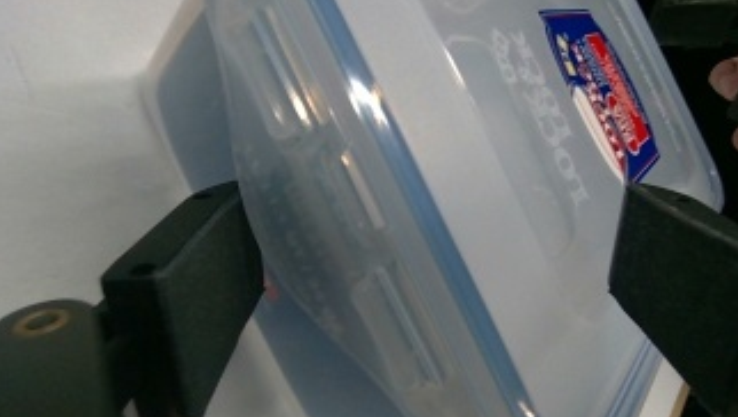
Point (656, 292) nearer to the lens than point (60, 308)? No.
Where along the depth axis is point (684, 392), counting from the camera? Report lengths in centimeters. 27.0 centimetres.
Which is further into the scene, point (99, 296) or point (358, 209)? Point (99, 296).
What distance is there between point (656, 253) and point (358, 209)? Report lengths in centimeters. 5.5 centimetres.
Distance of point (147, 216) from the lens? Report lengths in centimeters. 11.8 centimetres.
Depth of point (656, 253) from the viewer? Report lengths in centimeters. 8.7 centimetres.
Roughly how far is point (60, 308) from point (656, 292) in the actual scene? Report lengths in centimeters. 9.4 centimetres.
